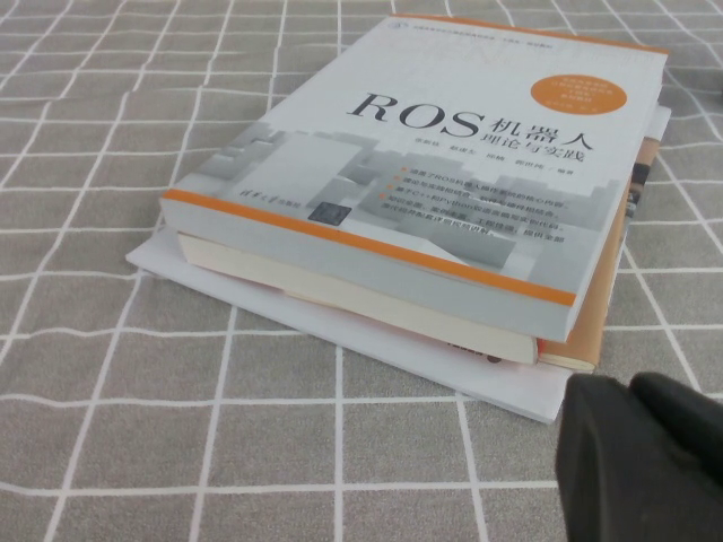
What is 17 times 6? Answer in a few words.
It's 102

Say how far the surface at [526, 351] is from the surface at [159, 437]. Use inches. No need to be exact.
6

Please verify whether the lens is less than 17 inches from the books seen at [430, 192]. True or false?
True.

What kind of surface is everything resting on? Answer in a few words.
Grey fabric with a white grid

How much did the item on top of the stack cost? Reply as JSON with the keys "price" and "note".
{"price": null, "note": "The photo doesn't show what it cost, so I can't tell."}

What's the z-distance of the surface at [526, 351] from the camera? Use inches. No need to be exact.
10

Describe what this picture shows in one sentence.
A small stack of books, with a white and grey ROS robotics book in Chinese on top, lies on a grey cloth with white grid lines, and a dark gripper part shows at the lower right.

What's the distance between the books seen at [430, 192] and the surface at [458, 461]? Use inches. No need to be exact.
4

